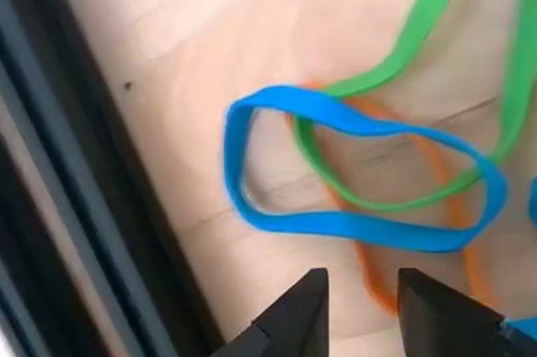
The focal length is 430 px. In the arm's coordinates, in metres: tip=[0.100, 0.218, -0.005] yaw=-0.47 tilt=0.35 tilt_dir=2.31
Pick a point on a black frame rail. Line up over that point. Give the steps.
Black frame rail: pixel (16, 213)
Where the gripper would land: (367, 289)
Error right in the picture ≈ -0.119 m
Error up in the picture ≈ 0.013 m
Picture right, in the arm's axes = (cos(yaw), sin(yaw)) = (cos(-0.47), sin(-0.47)) = (0.892, -0.453)
Picture up, in the arm's axes = (-sin(yaw), cos(yaw)) = (0.453, 0.892)
Move = error right * picture right + error up * picture up = -0.119 * (0.892, -0.453) + 0.013 * (0.453, 0.892) = (-0.100, 0.066) m
New position = tip + move = (0.100, 0.218) + (-0.100, 0.066) = (0.000, 0.284) m
Length of the move = sqrt((-0.100)^2 + 0.066^2) = 0.120 m
Lined up already (within 0.02 m)? 0.120 >= 0.02, so no
